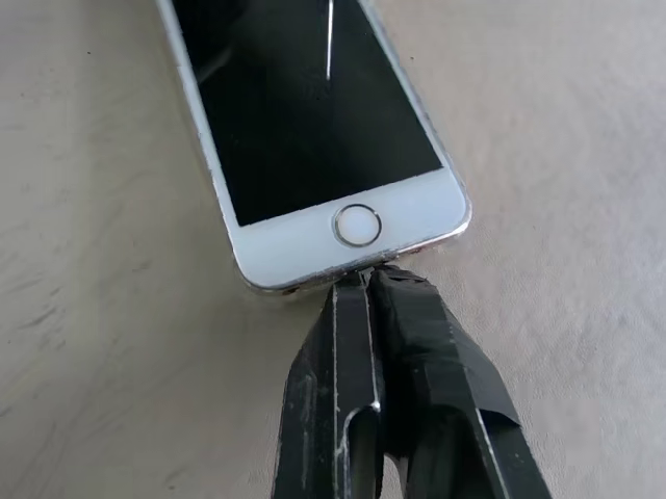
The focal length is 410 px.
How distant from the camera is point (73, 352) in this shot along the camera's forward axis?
0.308 feet

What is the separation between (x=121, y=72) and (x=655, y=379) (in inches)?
6.60

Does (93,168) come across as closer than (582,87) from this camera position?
Yes

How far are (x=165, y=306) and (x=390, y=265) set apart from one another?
0.06 meters

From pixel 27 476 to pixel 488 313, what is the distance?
111 mm

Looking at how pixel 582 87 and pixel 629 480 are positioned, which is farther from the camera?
pixel 582 87

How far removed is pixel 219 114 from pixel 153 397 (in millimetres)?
69

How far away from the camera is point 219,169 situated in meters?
0.10

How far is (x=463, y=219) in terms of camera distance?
103 millimetres

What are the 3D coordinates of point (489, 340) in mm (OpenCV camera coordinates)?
(41, 23, 103)

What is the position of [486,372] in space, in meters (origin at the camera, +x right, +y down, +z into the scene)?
(0.025, 0.019, 0.063)

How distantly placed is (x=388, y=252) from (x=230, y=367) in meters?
0.05

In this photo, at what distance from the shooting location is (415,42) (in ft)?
0.43

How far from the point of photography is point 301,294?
0.320ft

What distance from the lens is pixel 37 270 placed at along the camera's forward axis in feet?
0.32

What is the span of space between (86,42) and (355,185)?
9.1cm

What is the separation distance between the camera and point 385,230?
0.324ft

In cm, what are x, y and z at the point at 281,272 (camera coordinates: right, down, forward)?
(-1.0, 0.5, 9.3)

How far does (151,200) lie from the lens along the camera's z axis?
105 millimetres

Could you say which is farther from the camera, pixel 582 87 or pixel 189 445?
pixel 582 87

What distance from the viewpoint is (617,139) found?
13.0cm
